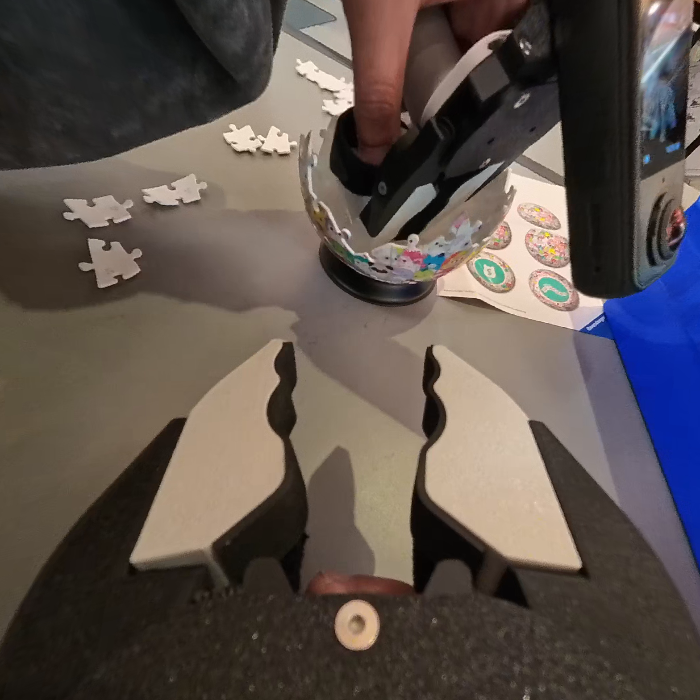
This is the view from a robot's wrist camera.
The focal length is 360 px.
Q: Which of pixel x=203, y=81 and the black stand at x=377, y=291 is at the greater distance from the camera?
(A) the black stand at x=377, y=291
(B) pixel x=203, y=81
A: (A) the black stand at x=377, y=291
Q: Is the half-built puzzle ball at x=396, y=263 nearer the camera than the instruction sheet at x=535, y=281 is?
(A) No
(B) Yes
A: (B) Yes
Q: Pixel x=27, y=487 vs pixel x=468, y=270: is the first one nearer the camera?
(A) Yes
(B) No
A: (A) Yes
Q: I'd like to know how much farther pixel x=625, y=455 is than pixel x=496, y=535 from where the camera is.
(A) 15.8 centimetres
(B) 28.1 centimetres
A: (A) 15.8 centimetres
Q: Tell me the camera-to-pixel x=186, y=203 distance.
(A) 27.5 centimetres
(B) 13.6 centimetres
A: (A) 27.5 centimetres
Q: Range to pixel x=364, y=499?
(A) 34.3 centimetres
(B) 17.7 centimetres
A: (B) 17.7 centimetres
